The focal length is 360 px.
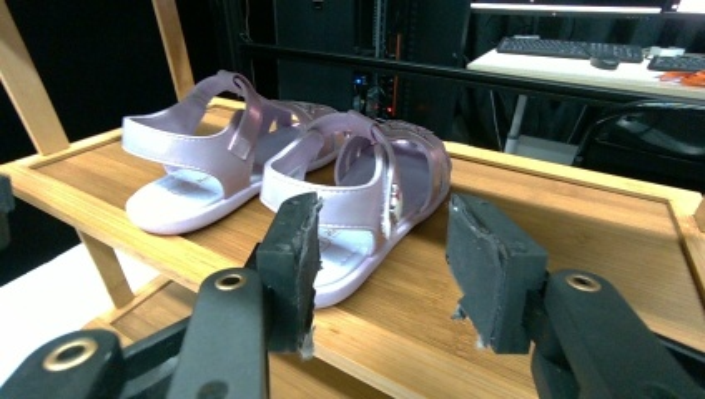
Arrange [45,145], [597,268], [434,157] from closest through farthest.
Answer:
[597,268]
[434,157]
[45,145]

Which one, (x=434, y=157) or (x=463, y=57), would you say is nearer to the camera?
(x=434, y=157)

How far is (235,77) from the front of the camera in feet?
0.723

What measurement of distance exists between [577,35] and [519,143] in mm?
459

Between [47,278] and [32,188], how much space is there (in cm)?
26.2

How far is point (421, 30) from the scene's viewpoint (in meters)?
1.718

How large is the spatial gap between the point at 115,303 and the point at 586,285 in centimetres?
44.5

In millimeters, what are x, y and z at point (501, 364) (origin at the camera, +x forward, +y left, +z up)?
(139, -58, -64)

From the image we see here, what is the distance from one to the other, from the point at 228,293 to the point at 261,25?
1.568 m

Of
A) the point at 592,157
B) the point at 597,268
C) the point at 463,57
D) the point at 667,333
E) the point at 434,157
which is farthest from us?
the point at 463,57

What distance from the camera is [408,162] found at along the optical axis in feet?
0.777

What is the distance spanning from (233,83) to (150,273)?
331 millimetres

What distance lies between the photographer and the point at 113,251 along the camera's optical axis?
36.5 centimetres

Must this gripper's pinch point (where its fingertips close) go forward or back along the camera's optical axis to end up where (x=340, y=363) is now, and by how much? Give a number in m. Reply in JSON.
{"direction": "forward", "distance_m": 0.031}

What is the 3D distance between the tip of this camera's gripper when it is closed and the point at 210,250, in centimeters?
12.3

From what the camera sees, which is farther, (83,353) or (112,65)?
(112,65)

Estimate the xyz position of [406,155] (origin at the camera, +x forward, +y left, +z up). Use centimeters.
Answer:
(23.8, -3.6, 2.9)

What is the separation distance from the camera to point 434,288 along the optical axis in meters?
0.175

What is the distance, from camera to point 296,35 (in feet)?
4.831

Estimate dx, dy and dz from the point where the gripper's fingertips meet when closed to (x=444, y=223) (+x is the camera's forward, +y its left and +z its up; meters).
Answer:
(0.110, -0.048, -0.008)

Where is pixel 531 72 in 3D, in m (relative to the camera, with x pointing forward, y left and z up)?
(1.066, -0.532, 0.377)

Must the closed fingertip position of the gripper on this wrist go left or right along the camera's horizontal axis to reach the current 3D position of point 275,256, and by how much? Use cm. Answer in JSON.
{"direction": "left", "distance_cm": 2.3}

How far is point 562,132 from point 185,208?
5.798 feet

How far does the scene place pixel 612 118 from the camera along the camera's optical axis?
2.770ft

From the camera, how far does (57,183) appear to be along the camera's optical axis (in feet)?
0.839

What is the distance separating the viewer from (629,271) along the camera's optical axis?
187 millimetres

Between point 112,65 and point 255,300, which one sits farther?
point 112,65
